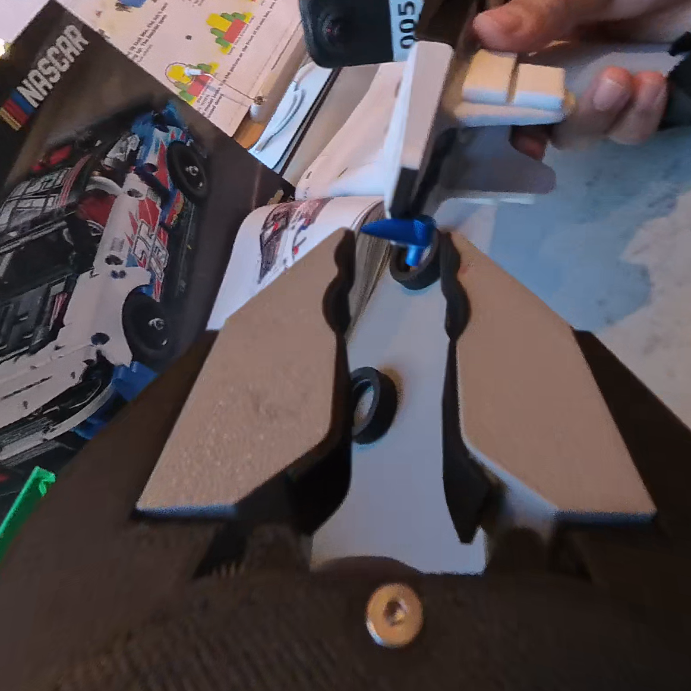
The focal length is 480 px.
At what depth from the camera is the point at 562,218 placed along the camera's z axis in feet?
0.77

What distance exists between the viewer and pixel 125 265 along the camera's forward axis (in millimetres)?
452

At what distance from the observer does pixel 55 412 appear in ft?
1.48

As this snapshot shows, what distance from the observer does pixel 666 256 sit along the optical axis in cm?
18.6

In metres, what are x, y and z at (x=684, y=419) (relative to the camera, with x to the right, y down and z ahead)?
(0.122, 0.025, 0.162)

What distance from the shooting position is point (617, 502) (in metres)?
0.06

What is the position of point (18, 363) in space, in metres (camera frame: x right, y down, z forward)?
(-0.259, 0.007, 0.429)

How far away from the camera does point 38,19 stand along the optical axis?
371 mm

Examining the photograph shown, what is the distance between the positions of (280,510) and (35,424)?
44.6 cm

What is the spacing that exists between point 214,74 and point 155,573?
23.88 inches

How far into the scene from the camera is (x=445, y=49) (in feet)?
0.48

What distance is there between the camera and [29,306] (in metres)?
0.42

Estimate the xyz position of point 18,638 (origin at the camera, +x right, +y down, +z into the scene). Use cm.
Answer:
(-3.4, 3.0, 6.1)

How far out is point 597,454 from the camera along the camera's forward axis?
0.228 feet
